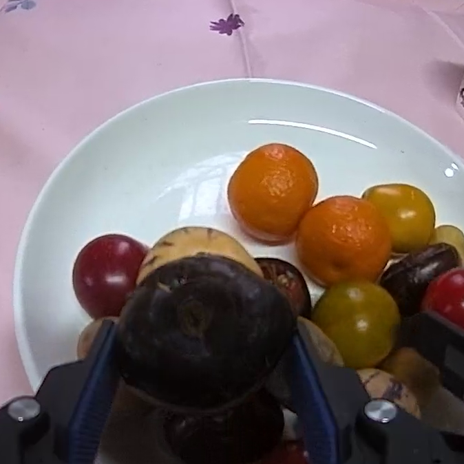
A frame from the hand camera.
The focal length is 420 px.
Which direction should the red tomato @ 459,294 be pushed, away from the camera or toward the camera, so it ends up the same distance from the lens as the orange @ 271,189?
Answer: Away from the camera.
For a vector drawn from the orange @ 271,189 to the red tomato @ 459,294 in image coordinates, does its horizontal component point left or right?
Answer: Right.
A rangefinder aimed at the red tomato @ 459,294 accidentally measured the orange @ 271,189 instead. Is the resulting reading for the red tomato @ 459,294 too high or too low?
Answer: Too high.
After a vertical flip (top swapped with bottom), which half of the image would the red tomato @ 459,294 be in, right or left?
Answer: Right.
